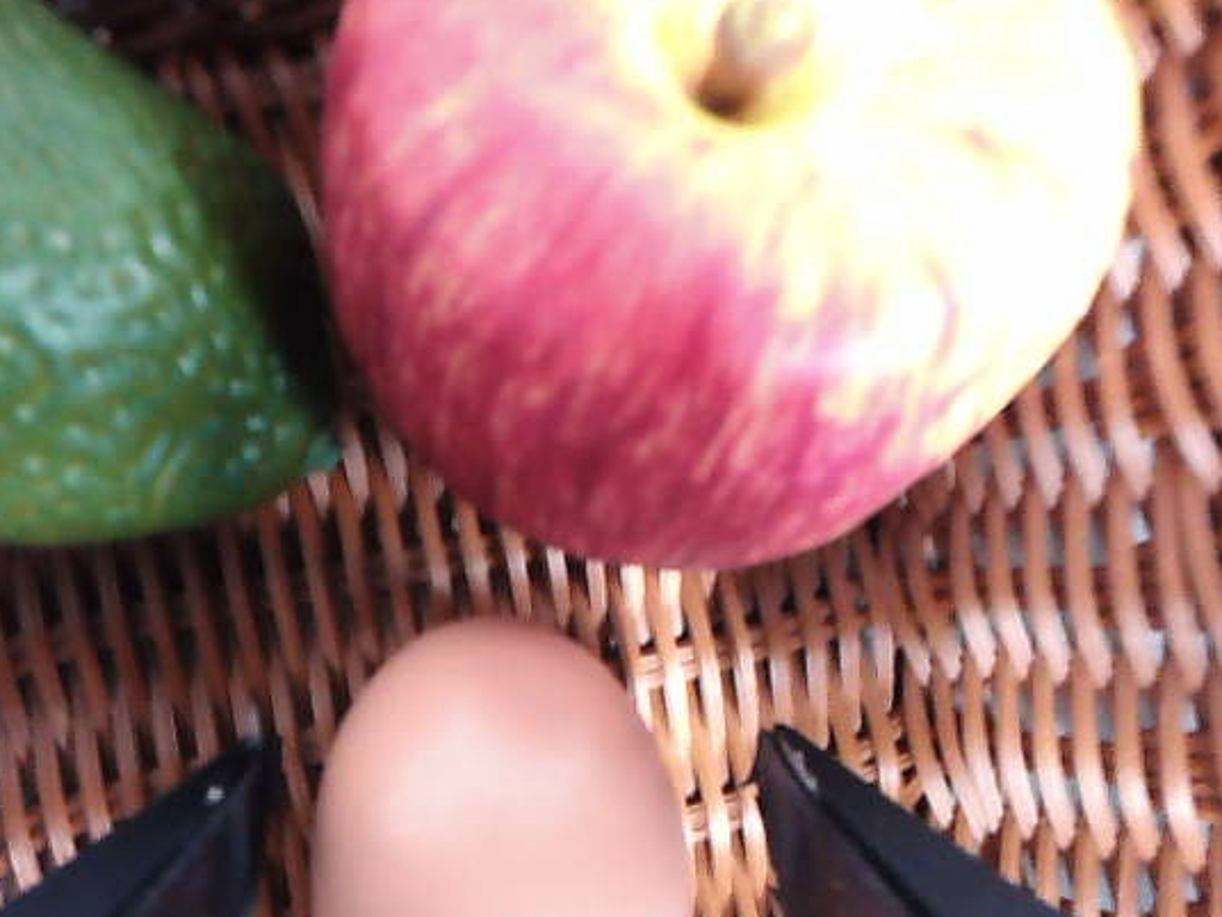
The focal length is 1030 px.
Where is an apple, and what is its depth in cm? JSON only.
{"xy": [698, 249], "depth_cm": 7.0}
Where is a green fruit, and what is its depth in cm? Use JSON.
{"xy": [51, 336], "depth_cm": 9.0}
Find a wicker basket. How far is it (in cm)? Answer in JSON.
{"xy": [1008, 648], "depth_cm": 13.1}
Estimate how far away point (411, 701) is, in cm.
10.9
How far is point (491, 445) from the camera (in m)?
0.084
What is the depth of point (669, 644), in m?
0.144
